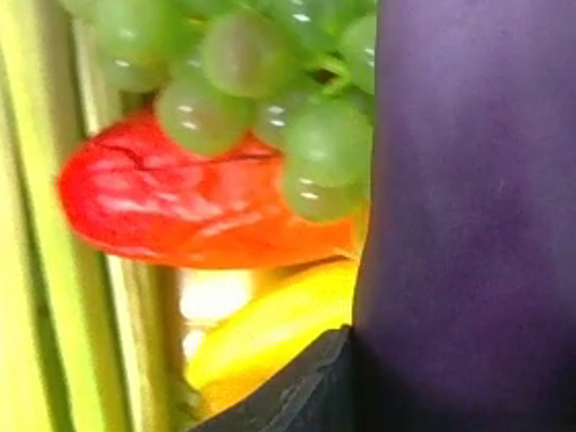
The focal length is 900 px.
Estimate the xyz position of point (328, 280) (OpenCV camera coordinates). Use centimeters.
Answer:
(1.1, 1.7, 24.3)

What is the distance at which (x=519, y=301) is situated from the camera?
0.126 meters

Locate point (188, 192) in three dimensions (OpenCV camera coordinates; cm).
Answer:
(-2.2, -0.5, 22.7)

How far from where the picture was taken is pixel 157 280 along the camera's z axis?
0.945 ft

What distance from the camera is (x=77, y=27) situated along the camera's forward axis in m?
0.254

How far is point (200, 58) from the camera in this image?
19.9 centimetres

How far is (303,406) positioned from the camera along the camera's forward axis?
0.360 ft

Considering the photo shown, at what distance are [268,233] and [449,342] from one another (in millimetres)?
103

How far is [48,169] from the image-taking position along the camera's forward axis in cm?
26.1

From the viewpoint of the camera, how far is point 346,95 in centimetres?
20.2

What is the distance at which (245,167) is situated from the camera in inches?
8.63

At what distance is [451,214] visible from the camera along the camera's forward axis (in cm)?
12.5

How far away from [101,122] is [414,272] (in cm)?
15.0

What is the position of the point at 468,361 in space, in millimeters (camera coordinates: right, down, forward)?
(26, 21, 130)

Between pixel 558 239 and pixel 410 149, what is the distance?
2.5 centimetres

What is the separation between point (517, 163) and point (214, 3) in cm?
10.7
